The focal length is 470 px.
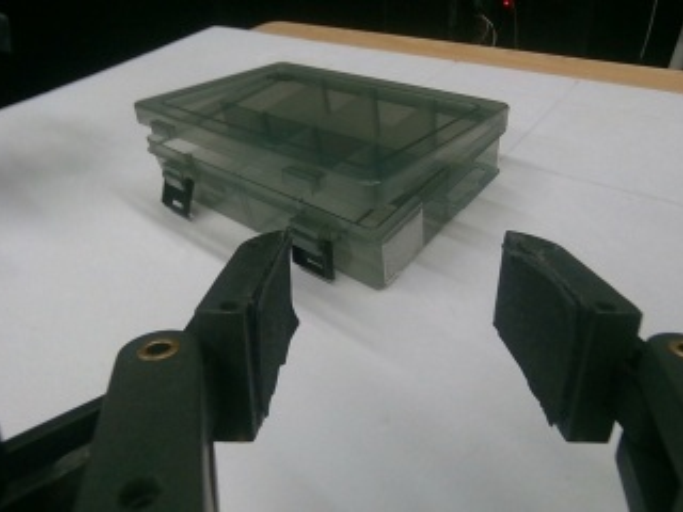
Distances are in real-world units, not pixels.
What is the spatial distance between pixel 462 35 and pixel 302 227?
1.913m

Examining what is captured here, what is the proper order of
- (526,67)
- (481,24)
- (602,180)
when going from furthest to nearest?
(481,24) > (526,67) > (602,180)

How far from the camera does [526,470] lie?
0.159 m

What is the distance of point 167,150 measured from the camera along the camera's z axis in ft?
0.981

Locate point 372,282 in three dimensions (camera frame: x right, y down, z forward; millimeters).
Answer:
(16, 13, 234)

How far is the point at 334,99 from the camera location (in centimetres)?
34.9

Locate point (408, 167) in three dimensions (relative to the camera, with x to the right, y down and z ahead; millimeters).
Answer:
(30, -40, 208)

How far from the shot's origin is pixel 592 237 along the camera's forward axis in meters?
0.243

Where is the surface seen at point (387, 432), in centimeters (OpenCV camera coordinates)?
(1.8, 6.8, 17.8)

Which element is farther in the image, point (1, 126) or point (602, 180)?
point (1, 126)

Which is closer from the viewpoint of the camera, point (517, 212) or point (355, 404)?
point (355, 404)

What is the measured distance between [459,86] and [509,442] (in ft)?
1.080

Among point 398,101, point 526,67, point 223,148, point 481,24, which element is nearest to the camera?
point 223,148

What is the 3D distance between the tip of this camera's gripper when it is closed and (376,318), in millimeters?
112

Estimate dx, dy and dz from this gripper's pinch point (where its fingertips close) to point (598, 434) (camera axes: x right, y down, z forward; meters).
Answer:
(0.030, 0.023, -0.037)

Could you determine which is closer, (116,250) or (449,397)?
(449,397)

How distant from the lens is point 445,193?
23.3cm

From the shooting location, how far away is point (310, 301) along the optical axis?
236 mm

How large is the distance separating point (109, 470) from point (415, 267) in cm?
20.4

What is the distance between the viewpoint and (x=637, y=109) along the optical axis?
13.26 inches

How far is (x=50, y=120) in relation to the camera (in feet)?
1.547

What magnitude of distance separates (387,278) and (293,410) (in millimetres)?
78

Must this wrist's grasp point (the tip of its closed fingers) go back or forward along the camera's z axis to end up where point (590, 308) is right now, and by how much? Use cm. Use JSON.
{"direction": "back", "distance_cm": 4.2}

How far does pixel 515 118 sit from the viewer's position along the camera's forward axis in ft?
1.152

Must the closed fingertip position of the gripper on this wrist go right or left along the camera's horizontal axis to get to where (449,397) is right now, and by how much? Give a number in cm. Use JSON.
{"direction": "right", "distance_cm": 3.1}

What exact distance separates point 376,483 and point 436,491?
0.069 ft

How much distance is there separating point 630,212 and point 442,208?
0.109 meters
